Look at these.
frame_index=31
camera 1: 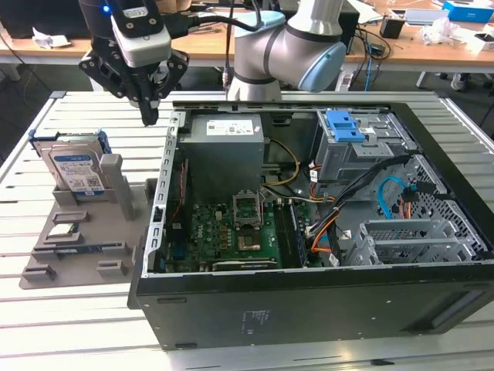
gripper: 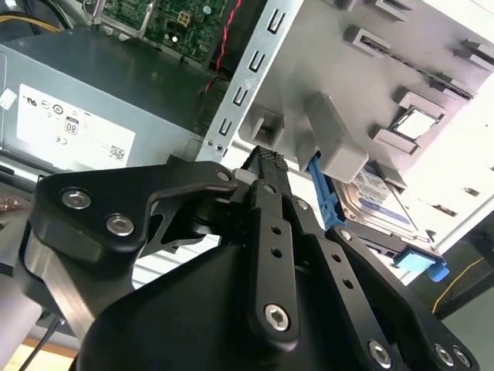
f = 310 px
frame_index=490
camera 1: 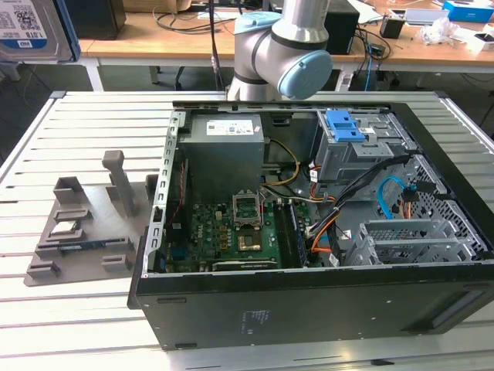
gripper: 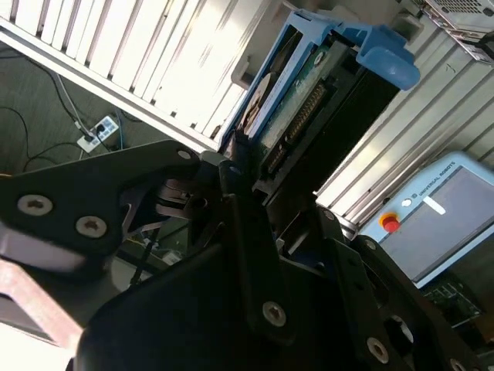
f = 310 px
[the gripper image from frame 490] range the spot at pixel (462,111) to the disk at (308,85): 21 in
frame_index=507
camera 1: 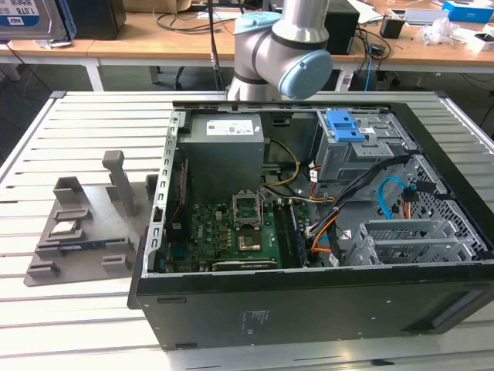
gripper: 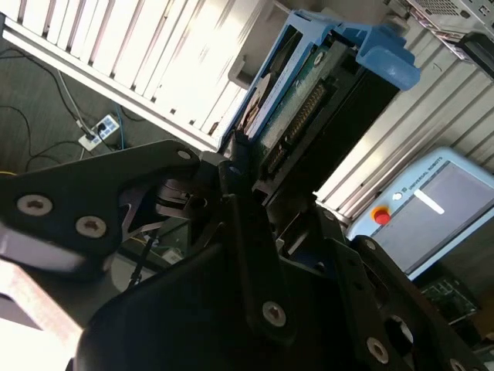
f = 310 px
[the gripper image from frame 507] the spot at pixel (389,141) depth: 23 in
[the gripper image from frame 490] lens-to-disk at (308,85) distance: 5 in
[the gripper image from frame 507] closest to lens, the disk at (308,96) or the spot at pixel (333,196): the disk at (308,96)
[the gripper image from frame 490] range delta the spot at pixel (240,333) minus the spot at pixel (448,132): -19 in
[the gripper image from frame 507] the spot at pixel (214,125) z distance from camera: 23 in
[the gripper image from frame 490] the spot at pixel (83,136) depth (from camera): 58 in
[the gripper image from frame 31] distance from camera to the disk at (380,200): 12 in
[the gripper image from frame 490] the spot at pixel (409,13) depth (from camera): 18 in
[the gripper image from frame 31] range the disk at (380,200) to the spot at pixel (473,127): 7 in
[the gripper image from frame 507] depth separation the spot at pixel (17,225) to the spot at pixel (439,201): 21 in
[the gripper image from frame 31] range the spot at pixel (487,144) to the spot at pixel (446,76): 5 in
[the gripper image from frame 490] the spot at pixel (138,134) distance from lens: 58 in
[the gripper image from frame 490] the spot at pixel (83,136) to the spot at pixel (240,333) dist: 65 in
